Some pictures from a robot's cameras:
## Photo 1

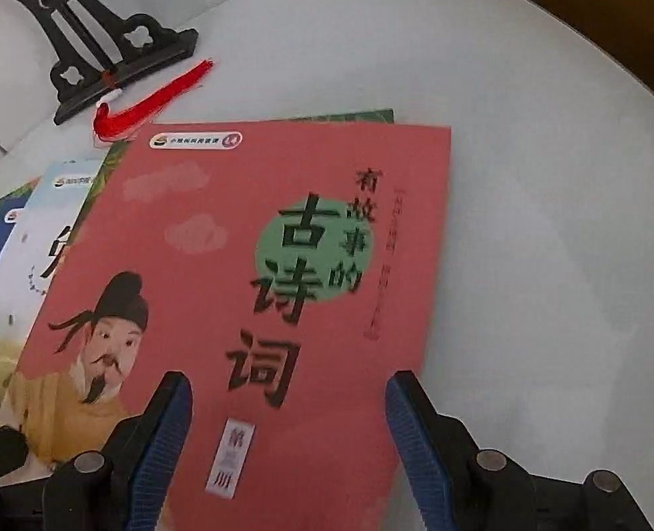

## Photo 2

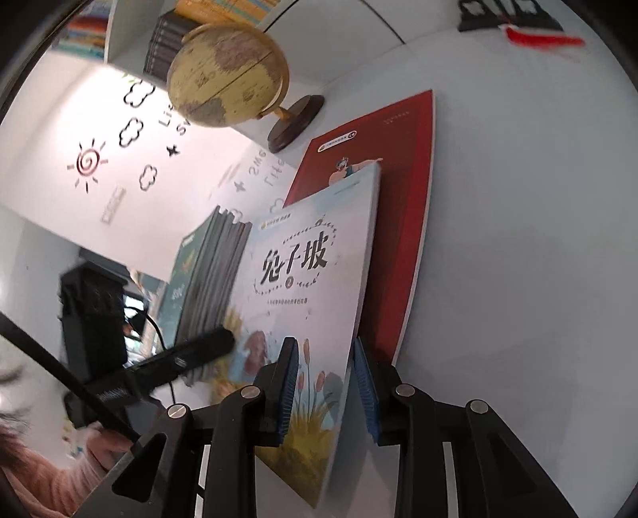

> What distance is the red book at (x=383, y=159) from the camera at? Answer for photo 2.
15.9 centimeters.
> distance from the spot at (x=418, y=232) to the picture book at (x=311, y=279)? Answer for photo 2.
I'd say 7.3 centimeters.
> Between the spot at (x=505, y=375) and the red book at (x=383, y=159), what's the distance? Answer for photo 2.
Close to 15.6 centimeters.
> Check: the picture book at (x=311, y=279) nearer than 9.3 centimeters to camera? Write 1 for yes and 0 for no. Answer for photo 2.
0
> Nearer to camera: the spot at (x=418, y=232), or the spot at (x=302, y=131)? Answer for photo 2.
The spot at (x=418, y=232) is nearer the lens.
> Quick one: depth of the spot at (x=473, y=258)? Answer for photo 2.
9.9 centimeters, roughly.
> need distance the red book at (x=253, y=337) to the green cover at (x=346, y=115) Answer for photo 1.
That's roughly 11.9 centimeters.
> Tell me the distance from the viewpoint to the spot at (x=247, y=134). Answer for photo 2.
Looks like 54.9 centimeters.
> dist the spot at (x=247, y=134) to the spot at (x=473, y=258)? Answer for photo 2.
Around 65.1 centimeters, point to point.
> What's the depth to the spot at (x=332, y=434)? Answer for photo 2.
The camera is 10.9 centimeters from the spot at (x=332, y=434).
